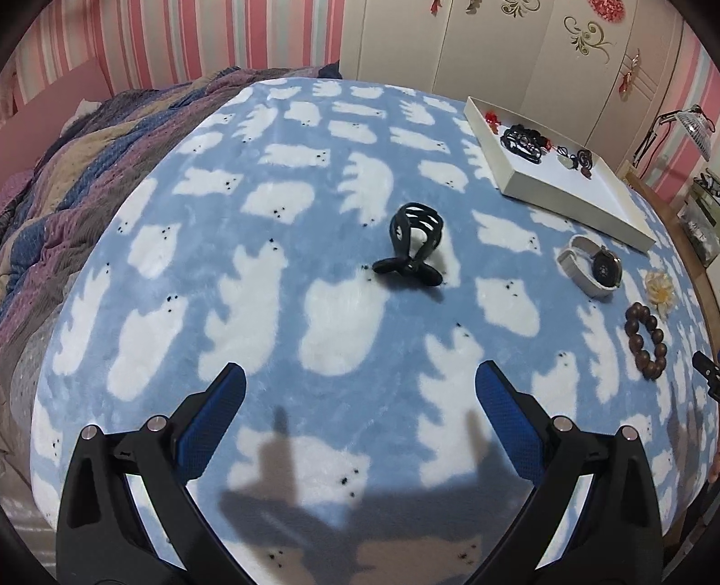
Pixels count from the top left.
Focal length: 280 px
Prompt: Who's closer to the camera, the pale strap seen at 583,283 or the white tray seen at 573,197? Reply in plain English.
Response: In the comparison between the pale strap seen at 583,283 and the white tray seen at 573,197, the closer to the camera is the pale strap.

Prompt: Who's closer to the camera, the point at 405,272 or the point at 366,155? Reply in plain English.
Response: In the comparison between the point at 405,272 and the point at 366,155, the closer to the camera is the point at 405,272.

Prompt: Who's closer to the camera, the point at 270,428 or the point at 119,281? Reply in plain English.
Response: In the comparison between the point at 270,428 and the point at 119,281, the closer to the camera is the point at 270,428.

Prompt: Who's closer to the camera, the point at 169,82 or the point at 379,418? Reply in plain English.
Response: In the comparison between the point at 169,82 and the point at 379,418, the closer to the camera is the point at 379,418.

